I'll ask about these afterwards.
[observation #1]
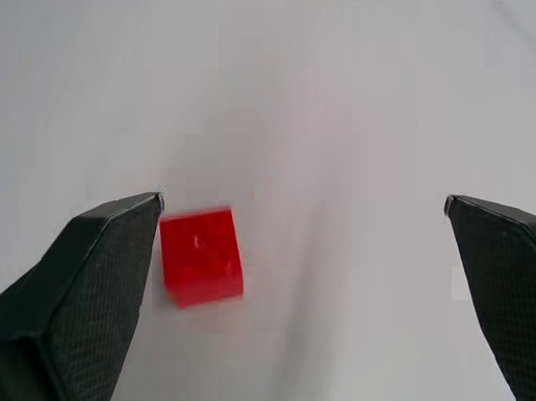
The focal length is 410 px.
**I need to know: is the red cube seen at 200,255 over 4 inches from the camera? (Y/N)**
Y

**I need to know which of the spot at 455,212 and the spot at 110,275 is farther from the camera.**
The spot at 455,212

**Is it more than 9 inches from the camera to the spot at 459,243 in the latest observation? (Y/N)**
N

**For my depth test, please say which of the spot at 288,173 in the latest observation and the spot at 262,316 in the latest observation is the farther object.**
The spot at 288,173 in the latest observation

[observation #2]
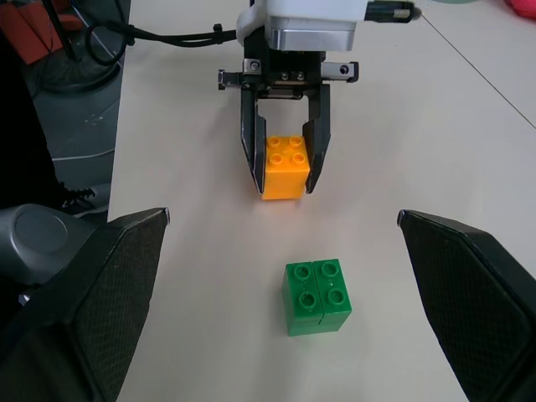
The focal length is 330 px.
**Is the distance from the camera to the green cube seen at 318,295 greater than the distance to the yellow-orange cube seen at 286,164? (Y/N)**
N

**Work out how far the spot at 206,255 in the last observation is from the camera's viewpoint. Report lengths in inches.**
9 inches

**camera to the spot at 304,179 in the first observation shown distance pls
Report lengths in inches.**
8 inches

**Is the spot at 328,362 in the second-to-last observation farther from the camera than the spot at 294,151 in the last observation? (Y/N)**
N

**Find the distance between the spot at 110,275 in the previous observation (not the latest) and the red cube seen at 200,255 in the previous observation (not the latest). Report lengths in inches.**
3 inches

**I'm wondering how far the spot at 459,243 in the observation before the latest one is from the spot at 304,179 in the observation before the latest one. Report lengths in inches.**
5 inches

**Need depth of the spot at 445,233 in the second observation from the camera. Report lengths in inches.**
3 inches

